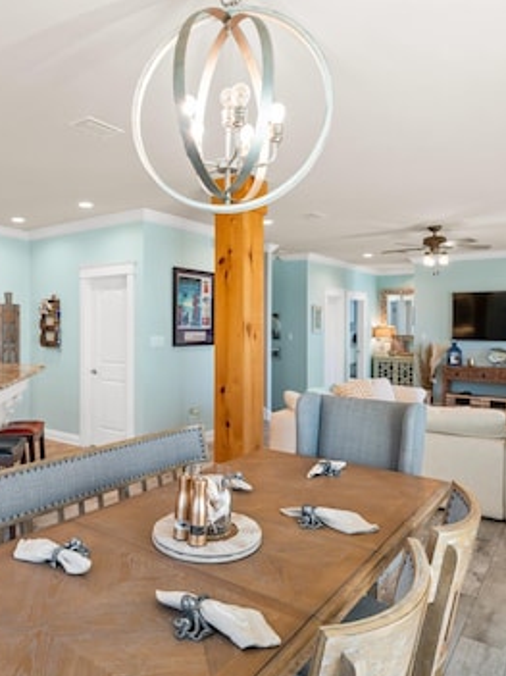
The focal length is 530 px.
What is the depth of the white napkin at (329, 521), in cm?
153.0
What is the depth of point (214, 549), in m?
1.341
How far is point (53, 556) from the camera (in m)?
1.275
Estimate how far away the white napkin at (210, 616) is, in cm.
98.1
